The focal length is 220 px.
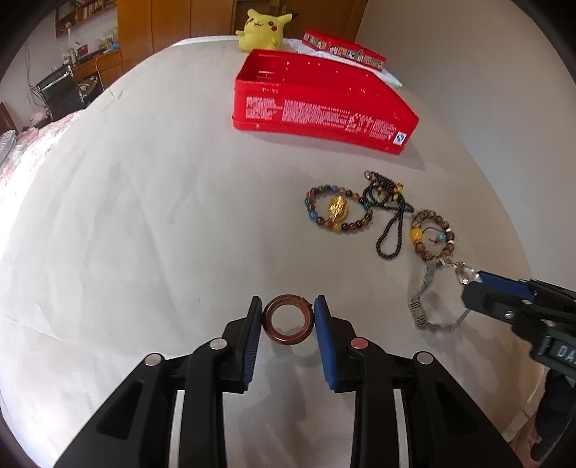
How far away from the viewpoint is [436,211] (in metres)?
0.24

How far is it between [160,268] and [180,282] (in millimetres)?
22

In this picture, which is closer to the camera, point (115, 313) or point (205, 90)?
point (115, 313)

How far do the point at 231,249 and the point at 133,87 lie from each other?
47.3 cm

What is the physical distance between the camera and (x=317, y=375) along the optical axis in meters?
0.13

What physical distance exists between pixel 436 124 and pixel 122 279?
728 mm

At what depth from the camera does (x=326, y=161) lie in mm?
242

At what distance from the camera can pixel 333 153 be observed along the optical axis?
25.4 cm

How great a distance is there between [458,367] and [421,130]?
0.45 m

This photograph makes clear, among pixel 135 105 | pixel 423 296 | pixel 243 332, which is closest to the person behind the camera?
pixel 243 332

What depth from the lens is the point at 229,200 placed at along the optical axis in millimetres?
193

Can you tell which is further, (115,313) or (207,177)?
(207,177)

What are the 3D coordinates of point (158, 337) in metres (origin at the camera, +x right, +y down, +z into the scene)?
(-0.091, 0.065, 0.127)

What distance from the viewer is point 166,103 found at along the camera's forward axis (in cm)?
26.5

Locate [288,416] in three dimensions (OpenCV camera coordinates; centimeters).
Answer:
(0.0, 11.7, 11.7)

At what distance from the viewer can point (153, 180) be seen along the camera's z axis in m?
0.19

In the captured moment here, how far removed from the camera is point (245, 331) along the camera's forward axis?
89 mm
